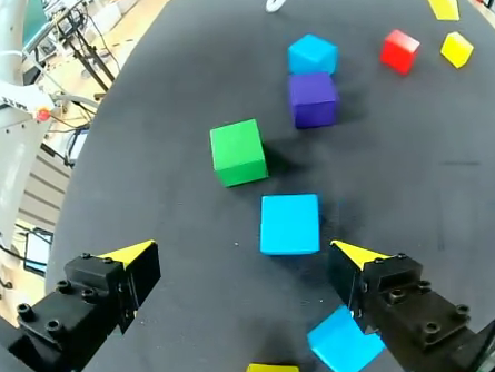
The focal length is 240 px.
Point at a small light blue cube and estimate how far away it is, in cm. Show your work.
Pixel: (290, 215)
Endpoints: (260, 224), (318, 224)
Apparent size = 318 - 260 = 58 px
Real size ≈ 3.0 cm
Depth = focal length * real size / apparent size = 240 * 3.0 / 58 = 12.4 cm
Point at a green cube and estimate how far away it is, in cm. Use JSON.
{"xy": [238, 154], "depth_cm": 13.8}
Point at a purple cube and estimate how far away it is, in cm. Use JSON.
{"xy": [313, 91], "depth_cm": 15.1}
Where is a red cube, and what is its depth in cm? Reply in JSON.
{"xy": [398, 52], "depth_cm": 17.2}
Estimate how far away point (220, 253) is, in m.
0.142
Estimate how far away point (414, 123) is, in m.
0.161
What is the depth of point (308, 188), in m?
0.153
